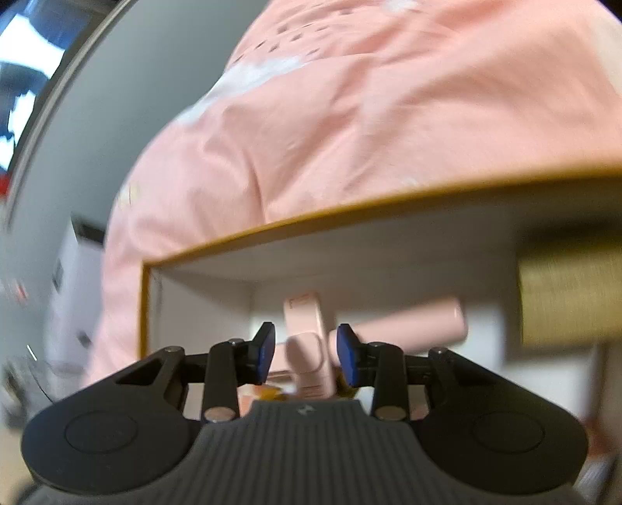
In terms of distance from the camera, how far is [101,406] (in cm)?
4.9

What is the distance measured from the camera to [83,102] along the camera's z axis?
0.757 metres

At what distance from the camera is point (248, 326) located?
0.229 m

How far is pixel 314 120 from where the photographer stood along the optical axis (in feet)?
0.754

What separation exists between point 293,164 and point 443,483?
0.806ft

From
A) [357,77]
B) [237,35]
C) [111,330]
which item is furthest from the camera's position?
[237,35]

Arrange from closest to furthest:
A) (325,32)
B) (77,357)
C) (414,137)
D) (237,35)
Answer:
1. (414,137)
2. (325,32)
3. (77,357)
4. (237,35)

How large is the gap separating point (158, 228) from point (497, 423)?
0.279 meters

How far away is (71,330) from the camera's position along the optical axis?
51.0 centimetres

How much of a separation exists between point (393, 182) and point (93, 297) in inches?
26.93

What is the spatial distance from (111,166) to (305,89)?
109.1cm

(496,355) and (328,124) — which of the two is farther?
(328,124)

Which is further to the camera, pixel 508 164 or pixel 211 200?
pixel 211 200

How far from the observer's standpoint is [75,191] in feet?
2.813

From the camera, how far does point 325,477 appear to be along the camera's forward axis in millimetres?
38

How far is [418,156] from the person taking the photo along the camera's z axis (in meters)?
0.171

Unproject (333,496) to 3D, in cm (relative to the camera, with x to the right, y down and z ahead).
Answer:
(0.4, 3.7, 3.4)

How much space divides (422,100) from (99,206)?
122.1cm

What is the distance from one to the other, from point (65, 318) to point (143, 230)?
0.502m

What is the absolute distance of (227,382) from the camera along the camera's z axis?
0.069m

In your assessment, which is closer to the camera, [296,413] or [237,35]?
[296,413]

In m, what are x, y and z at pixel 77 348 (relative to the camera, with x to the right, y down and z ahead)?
(-0.569, 0.217, 0.526)

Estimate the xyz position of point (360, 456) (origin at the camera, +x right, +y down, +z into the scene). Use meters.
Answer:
(0.010, 0.035, 0.043)
